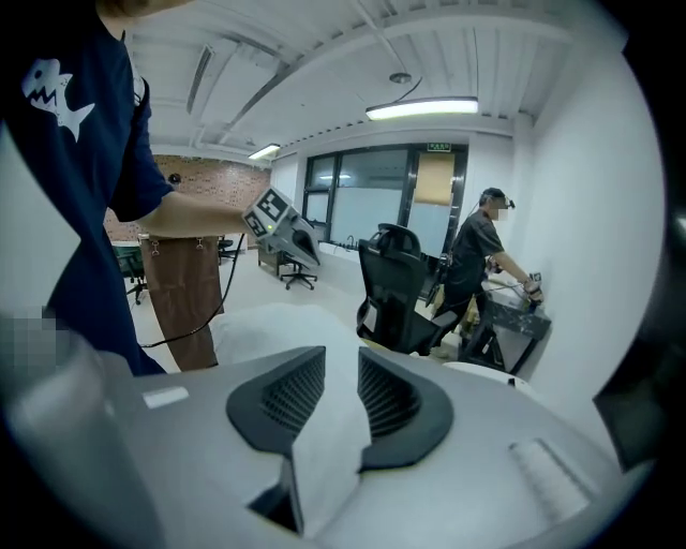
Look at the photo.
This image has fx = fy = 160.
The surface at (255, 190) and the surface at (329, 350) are 4.97 m apart.
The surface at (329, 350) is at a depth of 0.33 m.
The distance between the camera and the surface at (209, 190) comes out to 3.03 m.
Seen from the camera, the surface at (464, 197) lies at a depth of 1.78 m.
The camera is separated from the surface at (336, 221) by 3.50 m.
